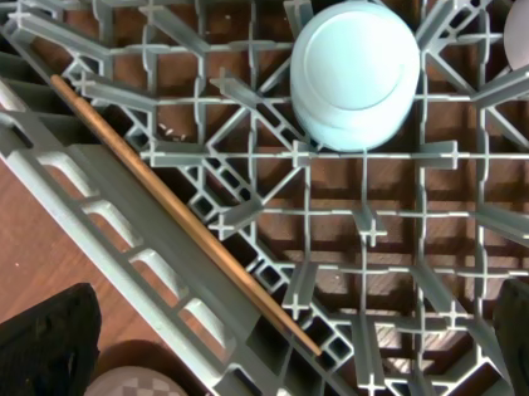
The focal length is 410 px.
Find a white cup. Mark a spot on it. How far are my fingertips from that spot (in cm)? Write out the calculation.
Where the fingertips would meet: at (286, 317), depth ≈ 9.5 cm
White cup: at (357, 52), depth ≈ 17.8 cm
Forward = object depth - fingertip depth = 17.8 - 9.5 = 8.3 cm
Right of the fingertips ≈ 3.1 cm
Down from the fingertips ≈ -8.5 cm
Total distance = sqrt(forward^2 + right^2 + down^2) = sqrt(8.3^2 + 3.1^2 + (-8.5)^2) = 12.3 cm
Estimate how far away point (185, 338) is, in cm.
20.3
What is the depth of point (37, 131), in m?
0.244
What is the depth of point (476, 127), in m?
0.266
